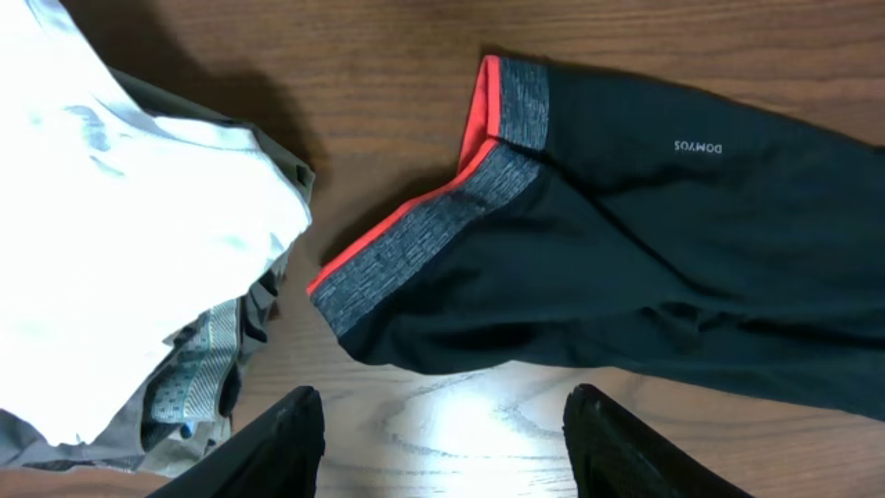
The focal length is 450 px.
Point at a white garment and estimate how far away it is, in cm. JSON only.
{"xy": [155, 212], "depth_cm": 24.3}
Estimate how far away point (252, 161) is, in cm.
26.2
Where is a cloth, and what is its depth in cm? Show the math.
Pixel: (646, 240)
Edges: (595, 366), (624, 75)
Apparent size = sqrt((624 - 595)^2 + (366 - 75)^2) = 292 px
Physical size: about 23.1 cm
Distance from the camera = focal length * physical size / apparent size = 450 * 23.1 / 292 = 35.6 cm
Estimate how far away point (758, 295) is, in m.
0.357
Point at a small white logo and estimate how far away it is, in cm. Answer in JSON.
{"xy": [683, 145], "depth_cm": 35.9}
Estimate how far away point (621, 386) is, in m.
0.375
